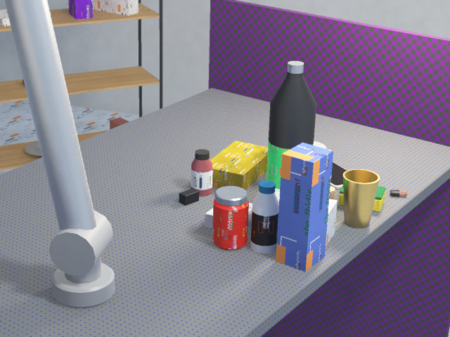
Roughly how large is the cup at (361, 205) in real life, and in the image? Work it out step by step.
Physical span ≈ 11.6 cm
Opposite edges: (361, 169), (361, 228)
Apparent span = 228 - 169 = 59 px
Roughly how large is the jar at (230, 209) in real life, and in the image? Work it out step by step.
Physical span ≈ 11.7 cm
Opposite edges: (229, 250), (231, 186)
Apparent span = sqrt((231 - 229)^2 + (250 - 186)^2) = 64 px
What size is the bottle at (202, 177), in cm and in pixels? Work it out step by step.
Physical span ≈ 9.8 cm
Opposite edges: (202, 149), (202, 196)
Apparent span = 196 - 149 = 47 px
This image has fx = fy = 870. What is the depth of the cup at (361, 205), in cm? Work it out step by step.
Distance from the camera = focal length * physical span / apparent span = 870 * 11.6 / 59 = 171.1 cm
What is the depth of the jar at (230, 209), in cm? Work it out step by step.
Distance from the camera = focal length * physical span / apparent span = 870 * 11.7 / 64 = 159.0 cm
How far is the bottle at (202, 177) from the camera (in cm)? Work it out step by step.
Distance from the camera = focal length * physical span / apparent span = 870 * 9.8 / 47 = 181.4 cm
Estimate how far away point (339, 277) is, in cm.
241.7
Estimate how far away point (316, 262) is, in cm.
155.6
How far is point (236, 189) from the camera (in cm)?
159.1
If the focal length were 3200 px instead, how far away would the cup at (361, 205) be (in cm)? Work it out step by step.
Distance from the camera = focal length * physical span / apparent span = 3200 * 11.6 / 59 = 629.2 cm
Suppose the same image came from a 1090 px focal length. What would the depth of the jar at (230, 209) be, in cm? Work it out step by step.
Distance from the camera = focal length * physical span / apparent span = 1090 * 11.7 / 64 = 199.3 cm
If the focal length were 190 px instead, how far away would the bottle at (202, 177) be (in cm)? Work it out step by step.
Distance from the camera = focal length * physical span / apparent span = 190 * 9.8 / 47 = 39.6 cm
